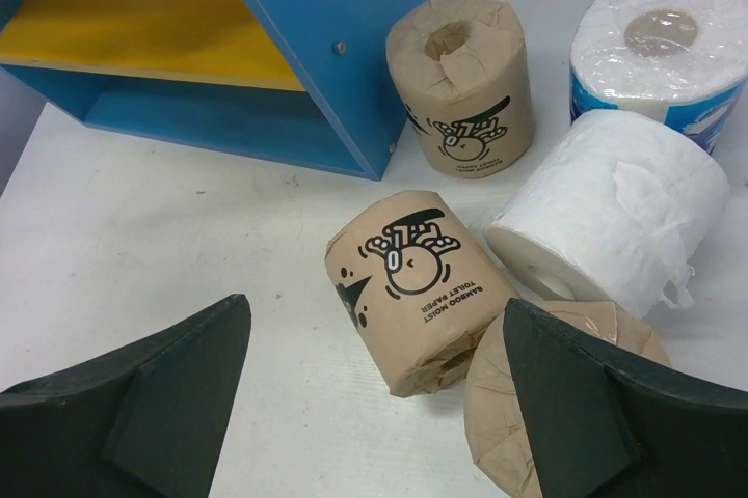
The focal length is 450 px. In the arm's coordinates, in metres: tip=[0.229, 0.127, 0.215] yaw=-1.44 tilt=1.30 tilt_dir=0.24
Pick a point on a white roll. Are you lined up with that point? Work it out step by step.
White roll: pixel (596, 232)
Spot straight below the gripper: (478, 380)
Error right in the image ≈ 0.086 m
Error up in the image ≈ 0.063 m
Image right, in the arm's axes = (cos(yaw), sin(yaw)) = (cos(-1.44), sin(-1.44)) = (0.130, -0.991)
Image up, in the arm's axes = (-sin(yaw), cos(yaw)) = (0.991, 0.130)
Move = error right × image right + error up × image up = 0.086 × (0.130, -0.991) + 0.063 × (0.991, 0.130) = (0.074, -0.077) m
Target = tip + move = (0.229, 0.127) + (0.074, -0.077) = (0.303, 0.050) m
Length of the move = √(0.074² + (-0.077)²) = 0.107 m
Lined up (within 0.02 m)? 0.107 ≥ 0.02, so no
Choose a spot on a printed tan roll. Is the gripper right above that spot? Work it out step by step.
Printed tan roll: pixel (456, 42)
Spot straight below the gripper: (478, 380)
Error right in the image ≈ 0.017 m (measured in the arm's xy plane; from this camera angle, the point appears left of the landing spot)
Error up in the image ≈ 0.239 m
Image right, in the arm's axes = (cos(yaw), sin(yaw)) = (cos(-1.44), sin(-1.44)) = (0.130, -0.991)
Image up, in the arm's axes = (-sin(yaw), cos(yaw)) = (0.991, 0.130)
Move = error right × image right + error up × image up = 0.017 × (0.130, -0.991) + 0.239 × (0.991, 0.130) = (0.239, 0.014) m
Target = tip + move = (0.229, 0.127) + (0.239, 0.014) = (0.468, 0.141) m
Length of the move = √(0.239² + 0.014²) = 0.239 m
Lined up (within 0.02 m)? 0.239 ≥ 0.02, so no
